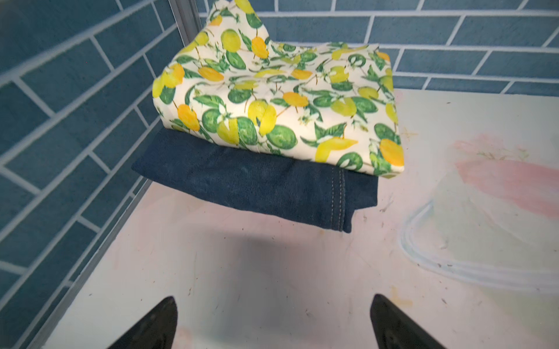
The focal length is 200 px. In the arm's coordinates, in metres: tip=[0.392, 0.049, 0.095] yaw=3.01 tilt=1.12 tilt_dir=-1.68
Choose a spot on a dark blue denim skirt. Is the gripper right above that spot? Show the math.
Dark blue denim skirt: at (257, 184)
Spot straight below the gripper: (275, 320)
Gap right in the image ≈ -0.014 m
Gap up in the image ≈ 0.091 m
Image right, in the arm's axes = (cos(yaw), sin(yaw)) = (cos(3.01), sin(3.01)) = (-0.991, 0.131)
Image up, in the arm's axes = (-sin(yaw), cos(yaw)) = (-0.131, -0.991)
Move = gap right × image right + gap up × image up = -0.014 × (-0.991, 0.131) + 0.091 × (-0.131, -0.991) = (0.002, -0.092) m
Target = tip + move = (0.392, 0.049) + (0.002, -0.092) = (0.394, -0.043) m
Distance to move = √(0.002² + (-0.092)²) = 0.092 m
Lined up (within 0.02 m)? 0.092 ≥ 0.02, so no
